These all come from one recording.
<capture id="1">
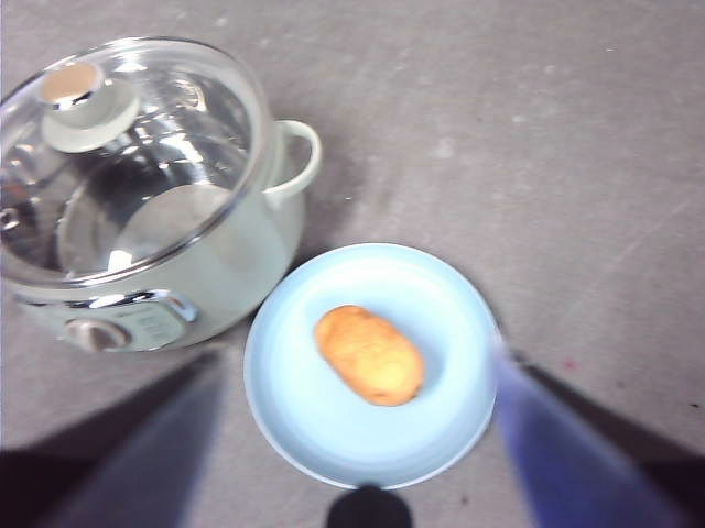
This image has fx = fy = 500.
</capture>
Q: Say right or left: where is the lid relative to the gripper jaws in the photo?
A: left
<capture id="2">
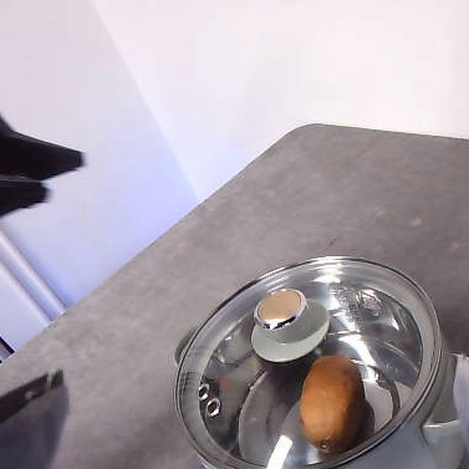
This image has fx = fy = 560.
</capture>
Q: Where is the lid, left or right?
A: right
